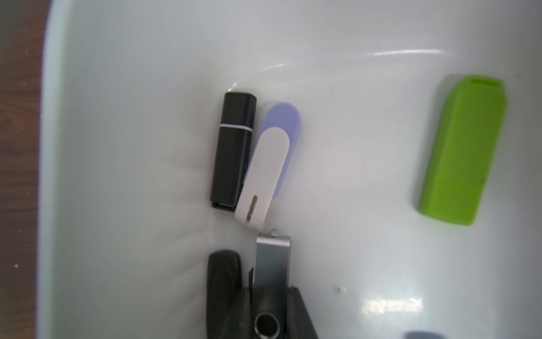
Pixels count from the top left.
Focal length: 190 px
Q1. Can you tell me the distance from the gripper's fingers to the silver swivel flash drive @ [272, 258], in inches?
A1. approximately 0.7 in

